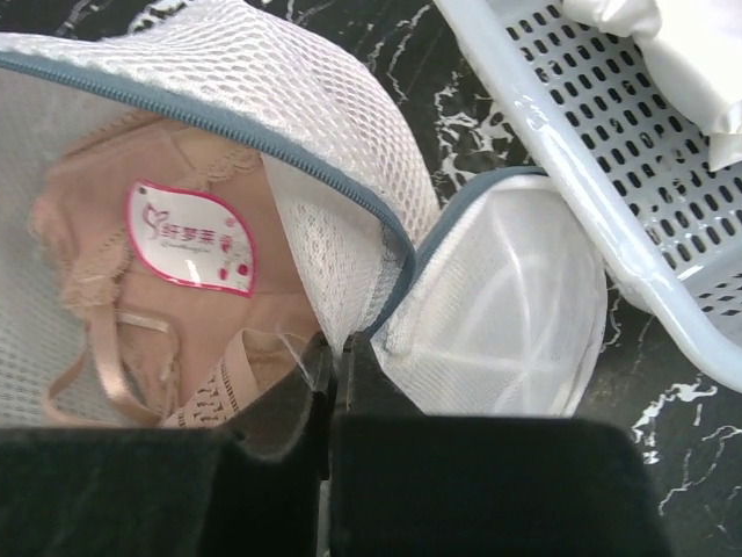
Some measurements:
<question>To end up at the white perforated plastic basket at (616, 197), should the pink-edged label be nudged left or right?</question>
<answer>right</answer>
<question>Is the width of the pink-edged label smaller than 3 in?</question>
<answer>yes</answer>
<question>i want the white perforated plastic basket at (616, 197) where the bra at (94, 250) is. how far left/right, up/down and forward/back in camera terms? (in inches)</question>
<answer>left 7.4 in, down 0.7 in, forward 0.3 in</answer>
